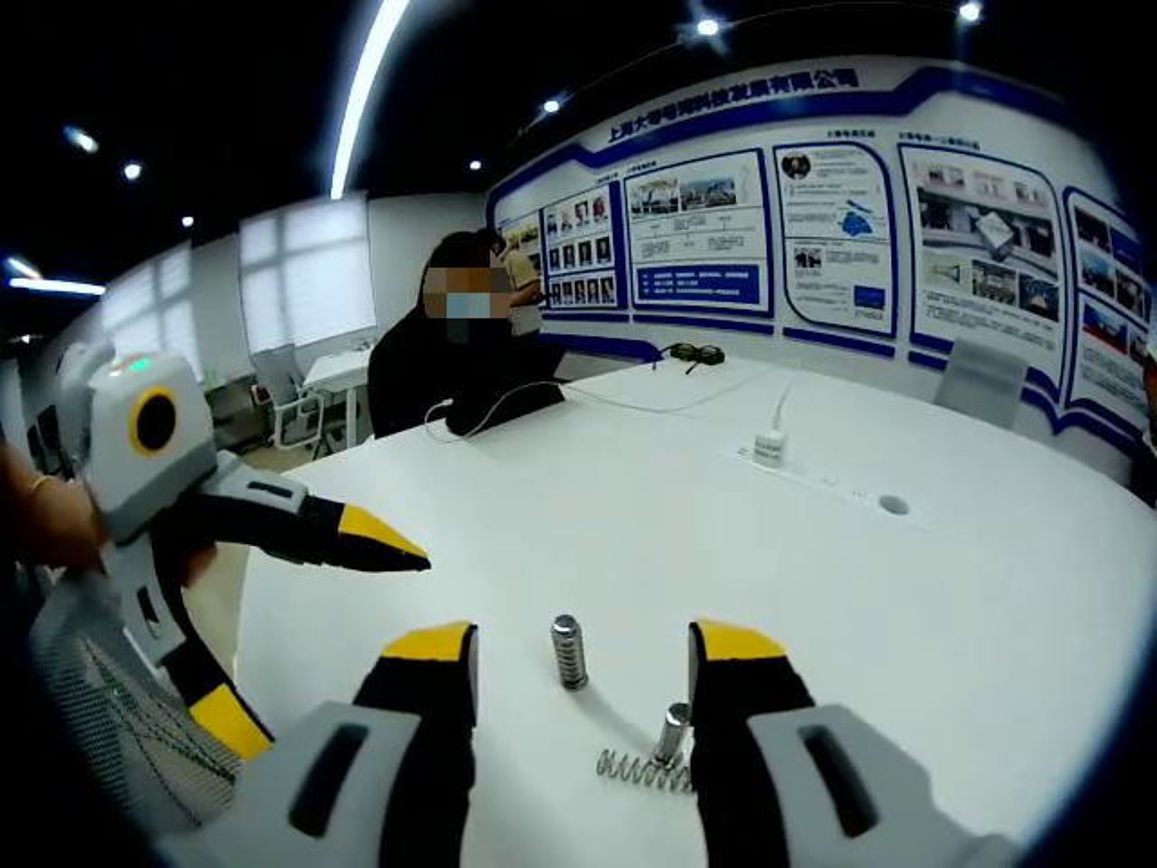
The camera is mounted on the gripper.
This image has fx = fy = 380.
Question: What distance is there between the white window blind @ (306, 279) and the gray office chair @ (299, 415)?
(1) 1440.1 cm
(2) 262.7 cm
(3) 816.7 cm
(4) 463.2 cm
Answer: (2) 262.7 cm

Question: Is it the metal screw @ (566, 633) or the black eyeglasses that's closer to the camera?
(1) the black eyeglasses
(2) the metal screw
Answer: (2) the metal screw

